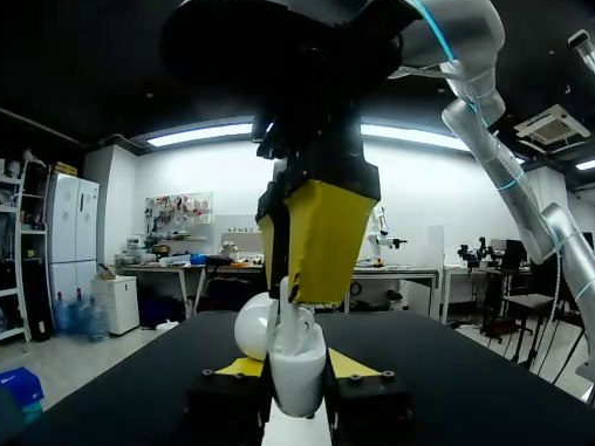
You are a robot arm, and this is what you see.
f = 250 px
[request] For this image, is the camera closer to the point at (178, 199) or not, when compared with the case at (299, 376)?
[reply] No
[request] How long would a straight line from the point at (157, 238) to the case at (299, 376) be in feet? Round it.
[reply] 12 ft
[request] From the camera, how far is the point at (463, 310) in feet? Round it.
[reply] 10 ft
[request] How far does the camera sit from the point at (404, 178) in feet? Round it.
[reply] 11 ft
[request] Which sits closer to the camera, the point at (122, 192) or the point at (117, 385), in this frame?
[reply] The point at (117, 385)
